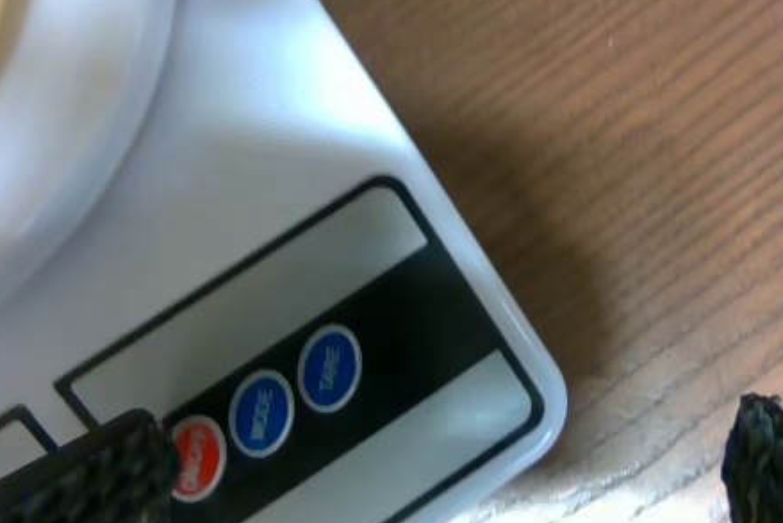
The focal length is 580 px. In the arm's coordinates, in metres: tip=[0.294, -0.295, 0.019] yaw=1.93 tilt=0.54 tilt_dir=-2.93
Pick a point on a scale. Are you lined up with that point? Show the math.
Scale: at (266, 300)
Where the gripper would land: (441, 428)
Offset right in the image ≈ -0.031 m
Offset up in the image ≈ 0.023 m
Image right, in the arm's axes = (cos(yaw), sin(yaw)) = (cos(1.93), sin(1.93)) = (-0.352, 0.936)
Image up, in the arm's axes = (-sin(yaw), cos(yaw)) = (-0.936, -0.352)
Move = offset right * image right + offset up * image up = -0.031 * (-0.352, 0.936) + 0.023 * (-0.936, -0.352) = (-0.011, -0.037) m
Target = tip + move = (0.294, -0.295) + (-0.011, -0.037) = (0.283, -0.332) m
Distance to move = sqrt((-0.011)^2 + (-0.037)^2) = 0.039 m
Lined up (within 0.02 m)? 0.039 >= 0.02, so no
